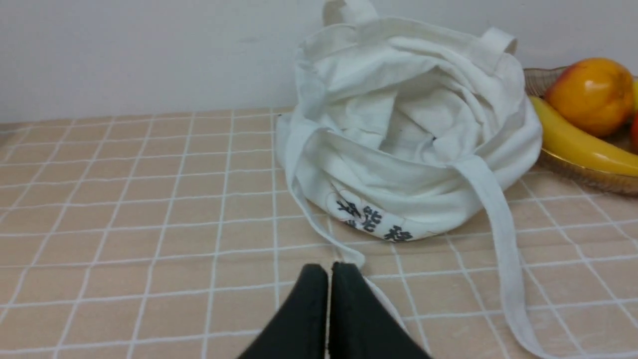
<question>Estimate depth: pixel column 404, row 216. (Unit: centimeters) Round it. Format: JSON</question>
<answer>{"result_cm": 35}</answer>
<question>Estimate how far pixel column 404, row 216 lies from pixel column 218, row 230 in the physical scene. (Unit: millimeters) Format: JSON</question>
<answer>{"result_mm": 155}</answer>
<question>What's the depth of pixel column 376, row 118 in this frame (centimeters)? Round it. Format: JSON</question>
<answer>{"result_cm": 44}</answer>
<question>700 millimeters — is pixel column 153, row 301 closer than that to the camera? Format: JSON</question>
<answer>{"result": true}</answer>
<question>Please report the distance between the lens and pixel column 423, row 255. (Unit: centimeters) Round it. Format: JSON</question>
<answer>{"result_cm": 35}</answer>
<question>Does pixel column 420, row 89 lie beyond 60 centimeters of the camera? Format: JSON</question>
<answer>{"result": false}</answer>
